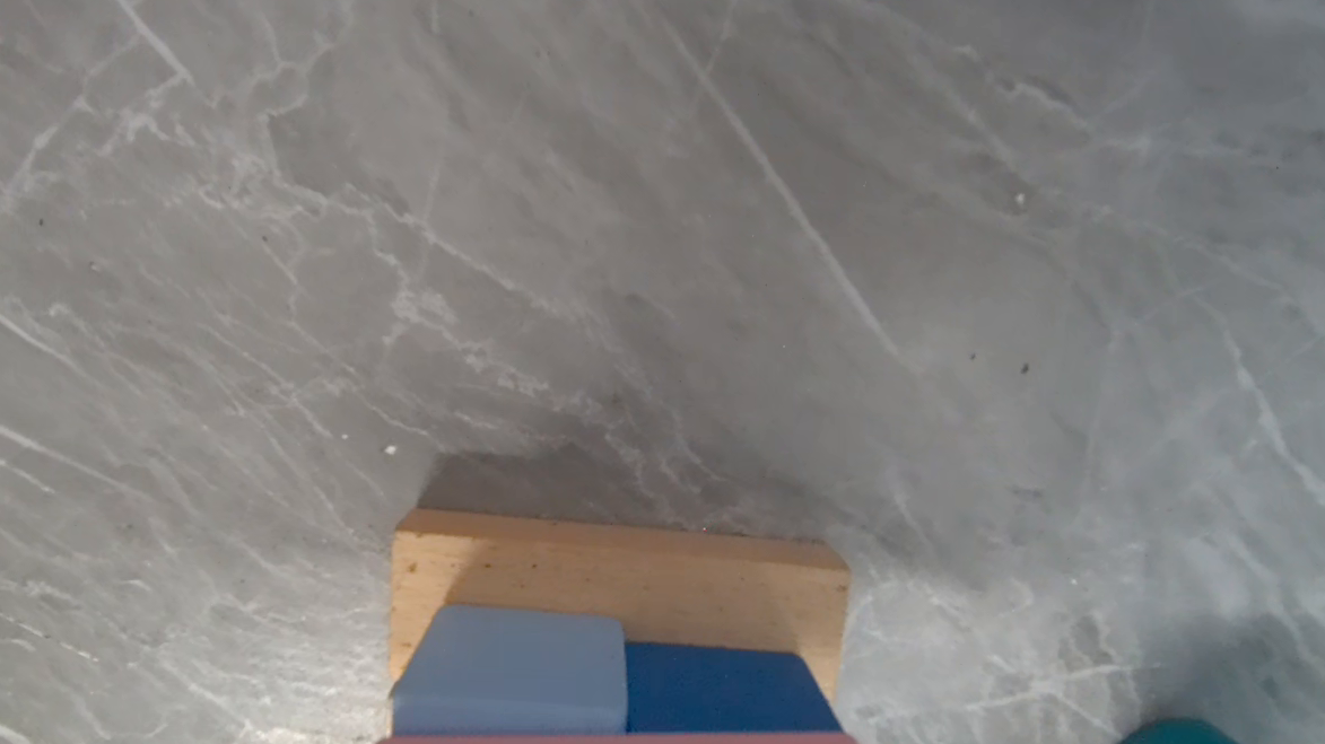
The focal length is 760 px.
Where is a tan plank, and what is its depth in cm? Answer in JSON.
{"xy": [682, 585], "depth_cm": 12.4}
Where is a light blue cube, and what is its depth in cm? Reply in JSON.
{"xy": [502, 670], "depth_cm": 10.4}
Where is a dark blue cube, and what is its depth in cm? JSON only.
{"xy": [697, 689], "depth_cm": 11.1}
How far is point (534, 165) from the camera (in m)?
0.126
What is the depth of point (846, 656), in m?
0.142
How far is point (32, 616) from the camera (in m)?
0.139
